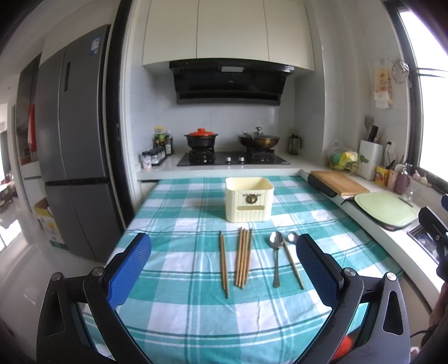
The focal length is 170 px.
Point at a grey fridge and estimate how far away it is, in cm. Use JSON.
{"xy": [81, 116], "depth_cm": 75.2}
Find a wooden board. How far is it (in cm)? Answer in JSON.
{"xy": [344, 186], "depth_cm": 69.4}
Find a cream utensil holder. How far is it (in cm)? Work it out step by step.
Position in the image: (249, 196)
Edges: (225, 200), (272, 199)
Apparent span = √((272 - 225)² + (200 - 199)²) = 47 px
Actual span ≈ 16.2 cm
Distance from the camera = focal length · actual span / apparent span = 170 · 16.2 / 47 = 58.6 cm
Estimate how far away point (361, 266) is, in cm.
33.9
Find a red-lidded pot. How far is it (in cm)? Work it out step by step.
Position in the image: (199, 139)
Edges: (187, 138), (215, 138)
Apparent span = 215 - 187 = 28 px
Actual span ≈ 20.2 cm
Distance from the camera = focal length · actual span / apparent span = 170 · 20.2 / 28 = 122.6 cm
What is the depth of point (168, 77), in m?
1.270
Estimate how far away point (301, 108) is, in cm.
129.4
